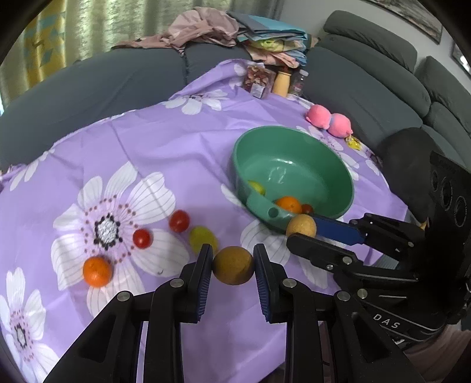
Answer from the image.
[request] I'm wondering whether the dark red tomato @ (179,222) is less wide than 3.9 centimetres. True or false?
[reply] true
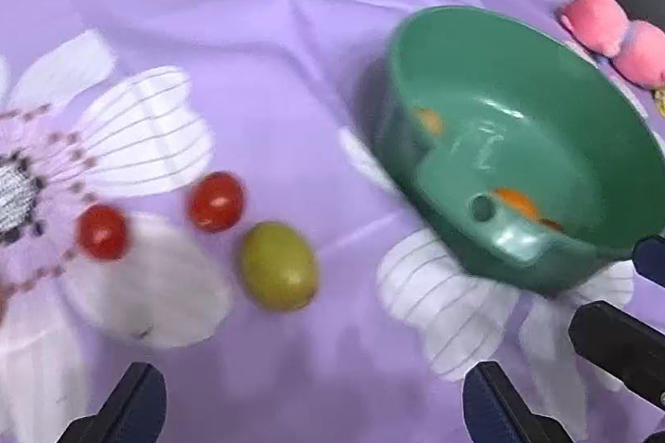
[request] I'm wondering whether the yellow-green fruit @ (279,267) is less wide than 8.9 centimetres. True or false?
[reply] true
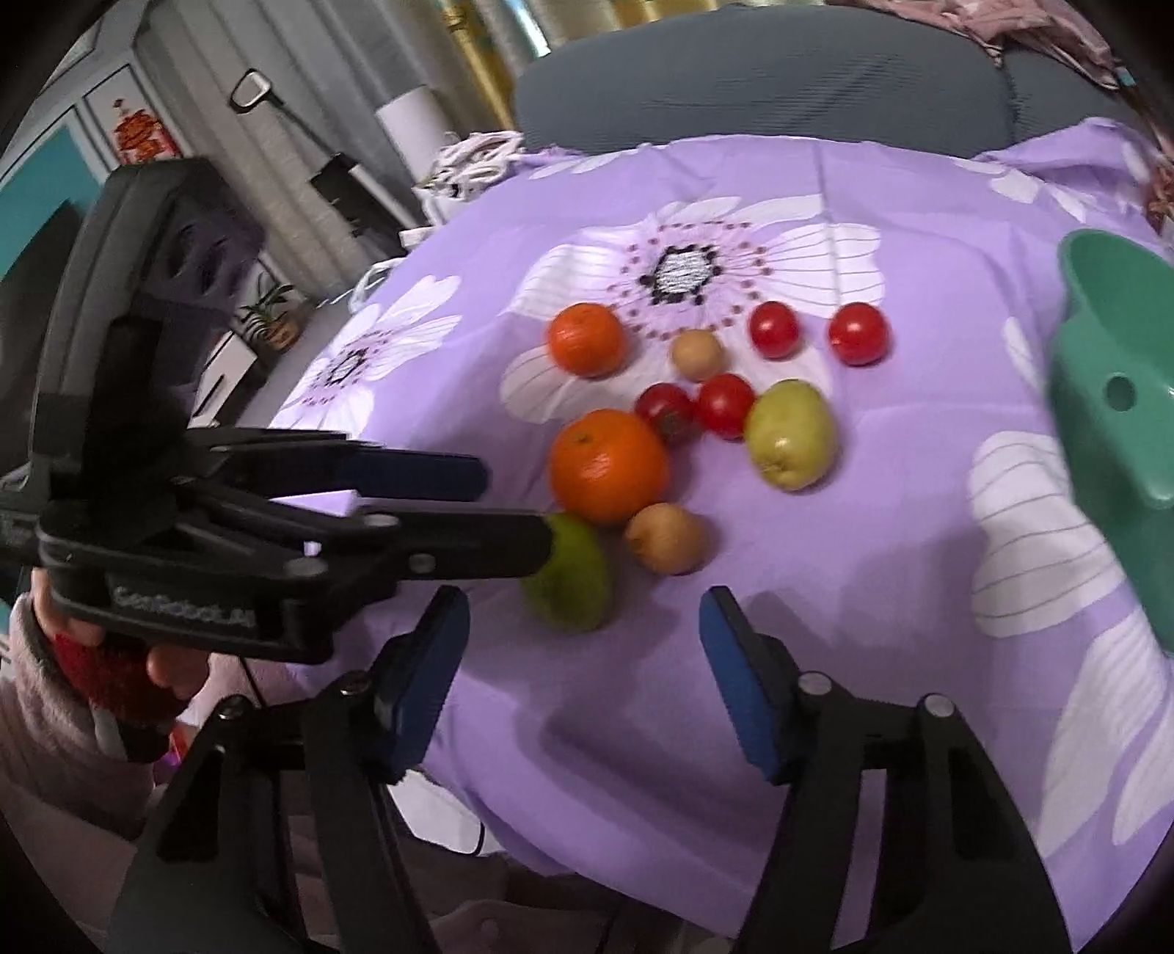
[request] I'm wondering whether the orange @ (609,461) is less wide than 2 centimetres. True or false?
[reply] false
